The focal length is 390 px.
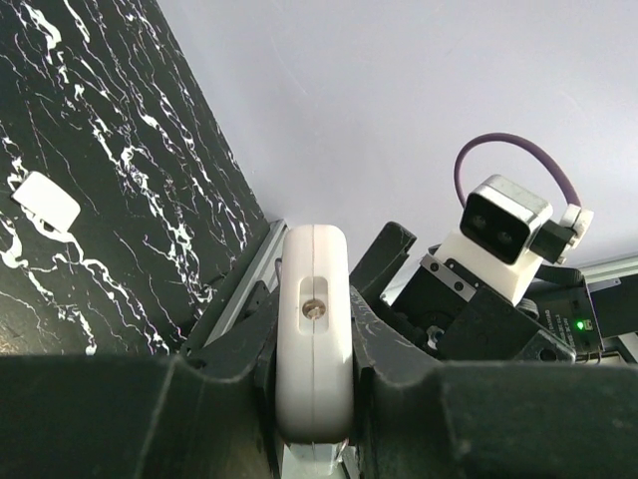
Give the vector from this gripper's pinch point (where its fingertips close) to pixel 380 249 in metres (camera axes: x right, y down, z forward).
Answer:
(0.041, -0.015, 0.108)

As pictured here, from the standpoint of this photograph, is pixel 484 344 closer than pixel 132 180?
Yes

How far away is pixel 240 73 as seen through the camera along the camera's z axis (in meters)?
0.697

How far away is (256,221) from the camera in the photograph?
0.720 meters

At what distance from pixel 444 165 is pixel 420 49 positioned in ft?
0.683

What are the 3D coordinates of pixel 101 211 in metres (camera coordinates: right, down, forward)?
(-0.221, -0.032, 0.388)

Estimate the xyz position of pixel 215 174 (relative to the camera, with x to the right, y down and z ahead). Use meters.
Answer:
(-0.168, -0.111, 0.623)

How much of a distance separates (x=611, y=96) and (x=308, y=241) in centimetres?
76.0

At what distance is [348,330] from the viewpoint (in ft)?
0.291

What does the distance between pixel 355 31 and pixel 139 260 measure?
0.502 meters

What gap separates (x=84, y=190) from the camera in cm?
37.6

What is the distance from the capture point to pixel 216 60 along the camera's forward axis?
690 millimetres

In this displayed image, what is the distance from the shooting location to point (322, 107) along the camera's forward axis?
71.0 cm

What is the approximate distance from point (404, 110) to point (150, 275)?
1.671 ft

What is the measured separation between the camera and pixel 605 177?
700 millimetres

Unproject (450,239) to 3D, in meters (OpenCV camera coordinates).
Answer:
(0.088, -0.003, 0.263)

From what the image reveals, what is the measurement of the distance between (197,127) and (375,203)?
369mm

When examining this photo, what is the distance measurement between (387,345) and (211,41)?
72.8 cm

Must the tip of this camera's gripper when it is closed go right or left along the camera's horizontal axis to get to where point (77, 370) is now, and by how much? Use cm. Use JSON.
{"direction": "left", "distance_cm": 1.9}

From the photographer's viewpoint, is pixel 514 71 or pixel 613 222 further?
pixel 613 222

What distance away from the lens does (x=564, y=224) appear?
219mm

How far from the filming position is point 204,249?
541mm

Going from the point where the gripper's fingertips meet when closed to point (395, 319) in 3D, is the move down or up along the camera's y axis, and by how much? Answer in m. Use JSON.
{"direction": "down", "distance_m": 0.032}

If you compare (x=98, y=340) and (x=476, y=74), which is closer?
(x=98, y=340)

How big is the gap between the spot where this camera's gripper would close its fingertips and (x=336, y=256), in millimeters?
54

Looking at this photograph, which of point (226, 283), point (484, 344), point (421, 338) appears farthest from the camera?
point (226, 283)

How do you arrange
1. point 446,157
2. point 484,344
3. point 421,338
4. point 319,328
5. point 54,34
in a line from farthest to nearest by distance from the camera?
1. point 446,157
2. point 54,34
3. point 421,338
4. point 484,344
5. point 319,328
